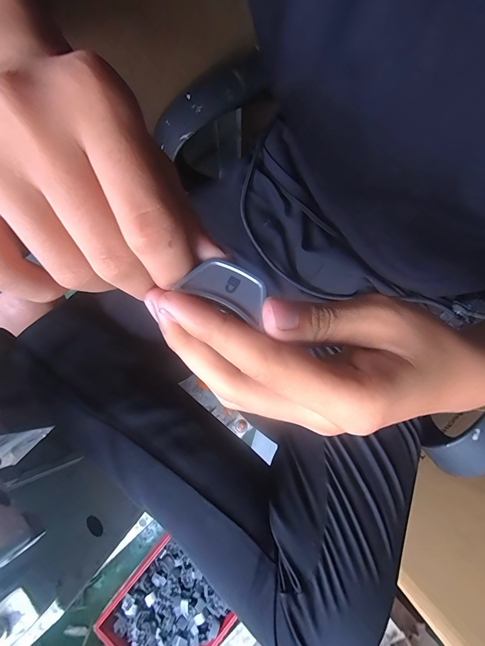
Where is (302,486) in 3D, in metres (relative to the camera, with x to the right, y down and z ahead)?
(0.063, 0.172, 0.319)

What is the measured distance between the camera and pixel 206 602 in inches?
27.76

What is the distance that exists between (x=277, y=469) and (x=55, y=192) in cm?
33.5

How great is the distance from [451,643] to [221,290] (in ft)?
1.84

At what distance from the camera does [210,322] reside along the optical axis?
0.369 ft

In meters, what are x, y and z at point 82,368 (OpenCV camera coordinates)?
(-0.169, 0.049, 0.322)

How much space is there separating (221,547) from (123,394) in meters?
0.18

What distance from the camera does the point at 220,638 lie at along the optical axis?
68.6 centimetres

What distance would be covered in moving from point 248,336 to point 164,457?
0.25 metres

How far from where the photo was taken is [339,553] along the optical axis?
0.902 feet

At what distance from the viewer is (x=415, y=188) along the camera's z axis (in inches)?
10.06

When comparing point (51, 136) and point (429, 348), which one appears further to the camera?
point (429, 348)

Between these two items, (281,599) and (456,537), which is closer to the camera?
(281,599)

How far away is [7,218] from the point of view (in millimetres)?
105

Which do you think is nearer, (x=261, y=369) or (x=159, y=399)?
(x=261, y=369)

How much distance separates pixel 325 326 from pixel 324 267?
247 mm

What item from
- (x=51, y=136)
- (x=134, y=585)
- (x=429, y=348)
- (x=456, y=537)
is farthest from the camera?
(x=134, y=585)

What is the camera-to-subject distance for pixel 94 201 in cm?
10.1

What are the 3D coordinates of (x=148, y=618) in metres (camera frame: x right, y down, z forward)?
(-0.218, 0.684, 0.705)

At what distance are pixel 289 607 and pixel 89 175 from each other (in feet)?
1.14

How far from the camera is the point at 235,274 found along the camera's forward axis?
0.13m

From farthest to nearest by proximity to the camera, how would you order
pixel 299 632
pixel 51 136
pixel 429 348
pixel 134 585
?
1. pixel 134 585
2. pixel 299 632
3. pixel 429 348
4. pixel 51 136

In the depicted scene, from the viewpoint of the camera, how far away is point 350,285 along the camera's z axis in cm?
36.6
